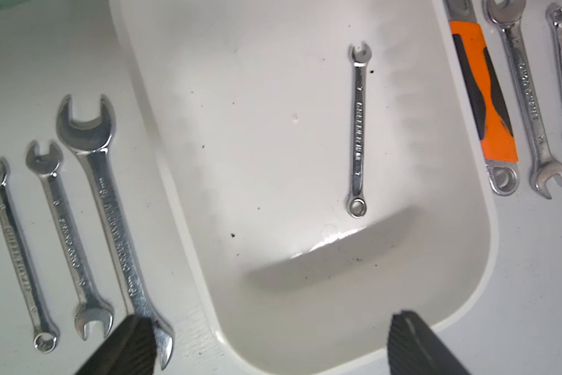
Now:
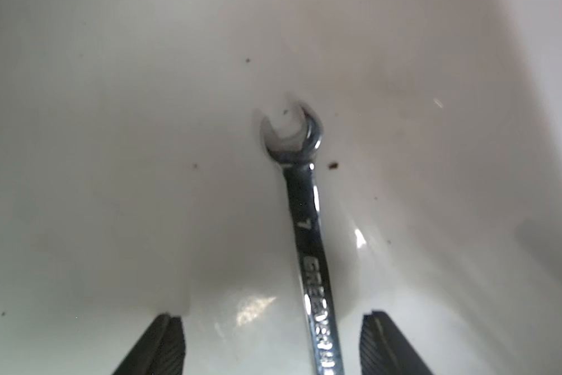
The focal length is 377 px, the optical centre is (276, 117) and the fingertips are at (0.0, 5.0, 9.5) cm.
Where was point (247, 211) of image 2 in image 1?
[339, 80]
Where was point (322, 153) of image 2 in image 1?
[369, 65]
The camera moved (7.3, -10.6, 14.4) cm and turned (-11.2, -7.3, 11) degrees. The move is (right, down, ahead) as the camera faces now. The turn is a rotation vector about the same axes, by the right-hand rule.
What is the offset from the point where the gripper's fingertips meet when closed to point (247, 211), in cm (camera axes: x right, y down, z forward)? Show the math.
In image 1: (339, 80)
Lens distortion: small
Without the rotation = (339, 80) rotated by (11.2, 7.3, -11) degrees = (377, -16)
Parallax in y = -16 - 211 = -227 px
Pixels from centre = -16 - 117 = -133 px
Depth = (focal length * move down - pixels from centre * move ahead) / parallax = (377 * (-10.6) - (-133) * 14.4) / (-227) = (-3996.2 - (-1915.2)) / (-227) = -2081 / (-227) = 9.2 cm
Right of the camera = (x - centre x) * depth / focal length = (247 - 276) * 9.2 / 377 = -0.7 cm
Down from the camera = (y - centre y) * depth / focal length = (211 - 117) * 9.2 / 377 = 2.3 cm
Offset = (right, down, depth) - fingertips = (-0.7, 2.3, 9.2) - (0.0, 5.0, 9.5) = (-0.7, -2.7, -0.3) cm
Between the fingers? no
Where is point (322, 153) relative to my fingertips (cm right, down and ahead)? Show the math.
In image 1: (369, 65)
Lens distortion: small
Without the rotation = (369, 65) rotated by (11.2, 7.3, -11) degrees = (408, -40)
Parallax in y = -40 - 153 = -193 px
Pixels from centre = -40 - 117 = -157 px
Depth = (focal length * move down - pixels from centre * move ahead) / parallax = (377 * (-10.6) - (-157) * 14.4) / (-193) = (-3996.2 - (-2260.8)) / (-193) = -1735.4 / (-193) = 9.0 cm
Right of the camera = (x - centre x) * depth / focal length = (322 - 276) * 9.0 / 377 = 1.1 cm
Down from the camera = (y - centre y) * depth / focal length = (153 - 117) * 9.0 / 377 = 0.9 cm
Offset = (right, down, depth) - fingertips = (1.1, 0.9, 9.0) - (0.0, 5.0, 9.5) = (1.1, -4.1, -0.5) cm
Between the fingers? no
